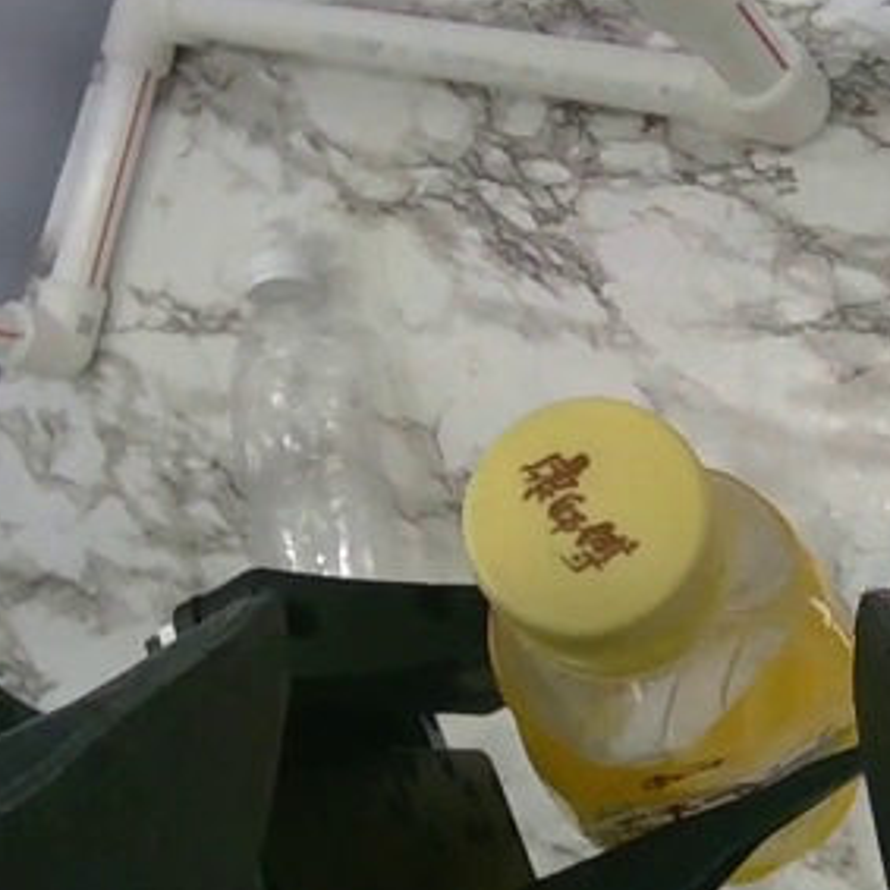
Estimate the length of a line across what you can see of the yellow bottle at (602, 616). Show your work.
True size ~ 5.2 cm
Endpoints: (496, 661), (795, 536)
Size in pixels = sqrt((795 - 496)**2 + (661 - 536)**2) = 324 px
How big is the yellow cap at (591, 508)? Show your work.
True size ~ 3.2 cm
Endpoints: (591, 400), (591, 668)
Size in pixels = 668 - 400 = 268 px
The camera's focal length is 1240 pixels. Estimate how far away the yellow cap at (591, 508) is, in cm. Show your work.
Distance from the camera = focal length * true size / size in pixels = 1240 * 3.2 / 268 = 14.8 cm
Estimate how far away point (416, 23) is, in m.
0.555
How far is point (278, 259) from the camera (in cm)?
55.6
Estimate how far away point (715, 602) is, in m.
0.154
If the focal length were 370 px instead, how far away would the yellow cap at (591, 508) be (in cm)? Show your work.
Distance from the camera = focal length * true size / size in pixels = 370 * 3.2 / 268 = 4.4 cm
